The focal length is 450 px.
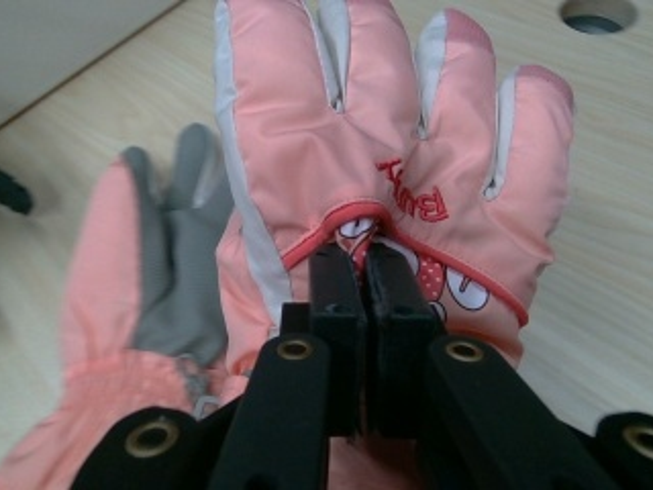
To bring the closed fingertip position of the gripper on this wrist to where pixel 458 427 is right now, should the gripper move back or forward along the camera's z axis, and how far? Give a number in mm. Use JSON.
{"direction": "back", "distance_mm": 55}

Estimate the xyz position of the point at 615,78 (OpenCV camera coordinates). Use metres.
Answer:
(0.177, -0.102, 0.278)

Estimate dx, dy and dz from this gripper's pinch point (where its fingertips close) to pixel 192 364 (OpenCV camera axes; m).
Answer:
(-0.067, 0.049, 0.092)

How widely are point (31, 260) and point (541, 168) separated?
28.3cm

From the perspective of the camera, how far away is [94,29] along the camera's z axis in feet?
1.167

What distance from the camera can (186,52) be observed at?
0.350 metres

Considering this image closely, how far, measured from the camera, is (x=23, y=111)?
13.53 inches

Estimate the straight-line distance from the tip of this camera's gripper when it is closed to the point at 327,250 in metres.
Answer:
0.014

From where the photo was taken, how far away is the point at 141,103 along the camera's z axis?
0.327 metres

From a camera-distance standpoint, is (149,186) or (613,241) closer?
(613,241)

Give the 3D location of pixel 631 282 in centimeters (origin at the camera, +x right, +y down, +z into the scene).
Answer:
(14.4, 1.8, 21.4)

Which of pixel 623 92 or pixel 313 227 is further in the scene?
pixel 623 92

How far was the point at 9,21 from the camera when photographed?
12.30 inches

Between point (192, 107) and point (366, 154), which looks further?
point (192, 107)

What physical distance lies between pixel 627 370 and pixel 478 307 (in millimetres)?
137

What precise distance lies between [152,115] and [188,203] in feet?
0.335

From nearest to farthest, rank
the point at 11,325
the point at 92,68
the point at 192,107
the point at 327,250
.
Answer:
the point at 327,250 < the point at 11,325 < the point at 192,107 < the point at 92,68

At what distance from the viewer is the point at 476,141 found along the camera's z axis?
11.5cm

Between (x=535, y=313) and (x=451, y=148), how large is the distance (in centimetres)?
13.1

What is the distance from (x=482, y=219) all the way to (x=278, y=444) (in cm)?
8.0

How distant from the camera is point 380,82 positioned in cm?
10.8

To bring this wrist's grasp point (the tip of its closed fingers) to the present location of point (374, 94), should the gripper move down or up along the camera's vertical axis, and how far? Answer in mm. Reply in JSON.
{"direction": "up", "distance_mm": 43}

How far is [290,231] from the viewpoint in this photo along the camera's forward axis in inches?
4.24

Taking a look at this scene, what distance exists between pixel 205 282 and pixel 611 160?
0.757ft

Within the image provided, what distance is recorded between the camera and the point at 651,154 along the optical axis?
0.248 m

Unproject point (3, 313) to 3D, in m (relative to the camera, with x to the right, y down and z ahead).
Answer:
(-0.189, 0.040, 0.250)

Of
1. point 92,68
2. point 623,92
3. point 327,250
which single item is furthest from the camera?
point 92,68
